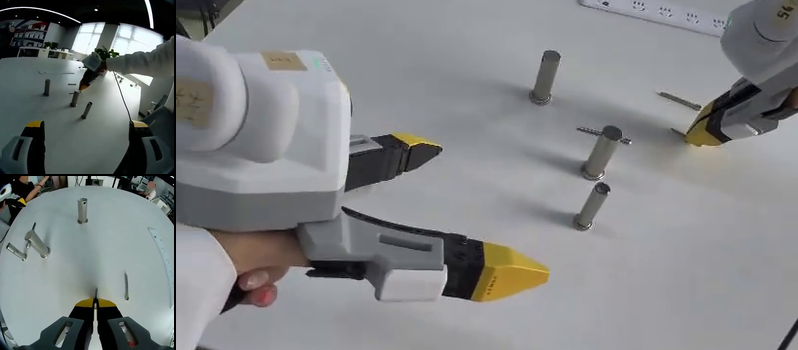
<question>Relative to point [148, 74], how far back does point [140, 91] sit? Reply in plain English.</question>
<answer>830 millimeters, approximately.</answer>
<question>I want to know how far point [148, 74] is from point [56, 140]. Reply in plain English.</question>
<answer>I get 399 millimeters.</answer>
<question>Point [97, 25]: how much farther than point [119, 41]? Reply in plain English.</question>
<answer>Something like 608 millimeters.</answer>
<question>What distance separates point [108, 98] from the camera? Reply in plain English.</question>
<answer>Estimated at 427 millimeters.</answer>
